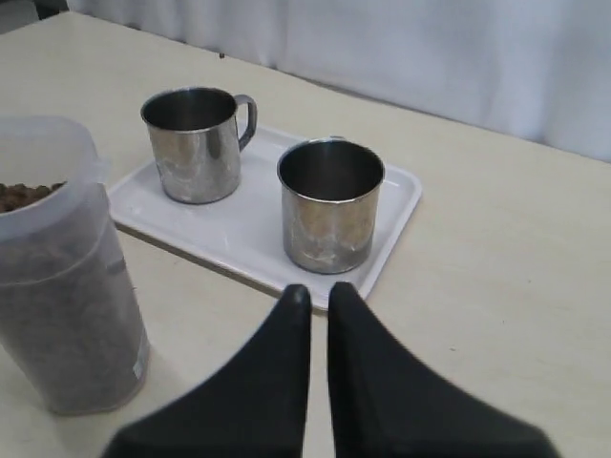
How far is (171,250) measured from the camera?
40.1 centimetres

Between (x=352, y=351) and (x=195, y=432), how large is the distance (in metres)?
0.035

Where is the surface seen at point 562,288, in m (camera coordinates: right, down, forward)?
(0.208, 0.063, 0.384)

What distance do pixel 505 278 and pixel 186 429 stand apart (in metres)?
0.382

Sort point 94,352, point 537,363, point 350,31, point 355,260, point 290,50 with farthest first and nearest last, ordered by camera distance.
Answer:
point 290,50 > point 350,31 > point 355,260 > point 537,363 > point 94,352

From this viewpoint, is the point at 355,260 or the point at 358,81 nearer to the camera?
the point at 355,260

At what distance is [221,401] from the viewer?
64mm

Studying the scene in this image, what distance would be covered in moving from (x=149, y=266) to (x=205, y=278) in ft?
0.162

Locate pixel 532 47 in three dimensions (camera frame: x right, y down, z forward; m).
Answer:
(0.239, -0.172, 0.500)

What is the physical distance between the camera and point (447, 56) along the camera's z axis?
549 millimetres

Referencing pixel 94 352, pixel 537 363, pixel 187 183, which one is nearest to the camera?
pixel 94 352

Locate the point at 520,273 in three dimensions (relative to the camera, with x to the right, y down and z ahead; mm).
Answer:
(180, 52, 395)

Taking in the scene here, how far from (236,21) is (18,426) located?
1.850 feet

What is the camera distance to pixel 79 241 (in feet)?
0.701

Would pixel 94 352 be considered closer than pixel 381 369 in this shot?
No

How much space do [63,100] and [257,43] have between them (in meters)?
0.269

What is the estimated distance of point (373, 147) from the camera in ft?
1.758

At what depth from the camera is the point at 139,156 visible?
0.512 meters

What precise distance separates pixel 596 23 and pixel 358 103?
0.266 metres

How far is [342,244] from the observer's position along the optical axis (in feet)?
1.201

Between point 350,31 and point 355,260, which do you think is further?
point 350,31

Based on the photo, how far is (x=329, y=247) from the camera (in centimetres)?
36.6

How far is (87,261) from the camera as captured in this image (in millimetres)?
223
